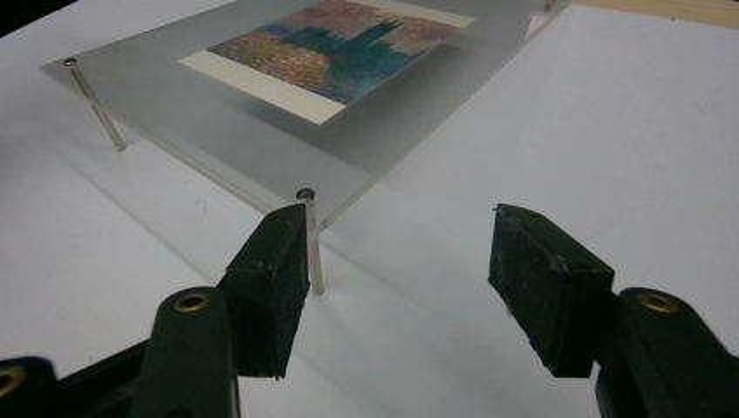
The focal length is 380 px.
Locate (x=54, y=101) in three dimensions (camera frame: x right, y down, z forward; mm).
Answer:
(-291, -99, 348)

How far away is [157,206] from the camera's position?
0.838ft

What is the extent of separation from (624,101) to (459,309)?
0.193 meters

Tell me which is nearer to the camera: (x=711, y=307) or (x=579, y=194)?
(x=711, y=307)

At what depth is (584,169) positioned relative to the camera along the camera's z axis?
9.10 inches

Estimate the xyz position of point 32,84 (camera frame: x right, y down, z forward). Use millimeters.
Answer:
(-331, -122, 371)

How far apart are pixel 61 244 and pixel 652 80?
1.374 ft

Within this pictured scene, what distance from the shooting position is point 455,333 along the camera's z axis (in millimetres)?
184

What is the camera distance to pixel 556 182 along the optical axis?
0.228 m

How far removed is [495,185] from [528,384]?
4.47 inches

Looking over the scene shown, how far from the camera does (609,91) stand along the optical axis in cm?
26.6

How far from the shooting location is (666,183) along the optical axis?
218mm

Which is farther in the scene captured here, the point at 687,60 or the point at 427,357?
the point at 687,60

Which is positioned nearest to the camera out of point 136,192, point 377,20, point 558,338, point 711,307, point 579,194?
point 558,338

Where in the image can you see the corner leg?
[314, 253]

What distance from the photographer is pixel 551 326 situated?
7.2cm

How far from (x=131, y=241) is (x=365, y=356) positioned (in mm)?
168

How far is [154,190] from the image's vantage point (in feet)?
0.869
